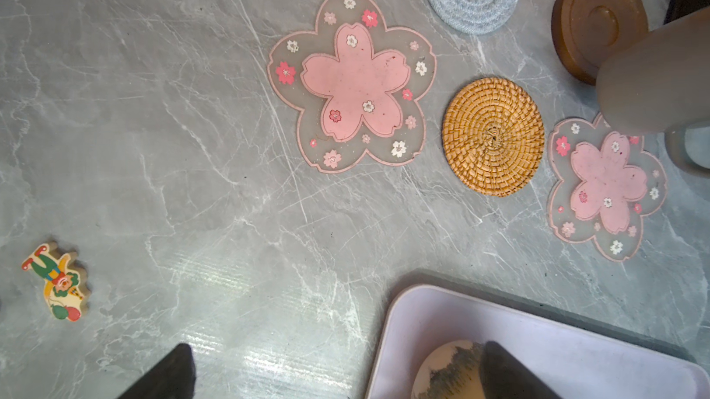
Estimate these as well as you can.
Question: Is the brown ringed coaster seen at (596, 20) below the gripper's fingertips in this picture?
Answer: no

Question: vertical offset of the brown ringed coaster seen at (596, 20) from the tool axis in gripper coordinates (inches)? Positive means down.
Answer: -3.9

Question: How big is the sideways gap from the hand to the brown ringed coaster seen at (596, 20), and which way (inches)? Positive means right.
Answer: 10.5

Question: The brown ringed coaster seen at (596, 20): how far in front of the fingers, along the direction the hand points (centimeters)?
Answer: 28.5

